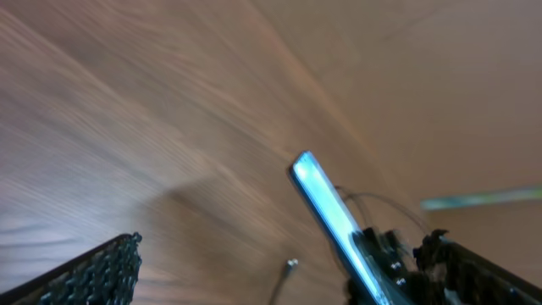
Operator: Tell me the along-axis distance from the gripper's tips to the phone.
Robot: 13.7 cm.
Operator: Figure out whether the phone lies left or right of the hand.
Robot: Right.
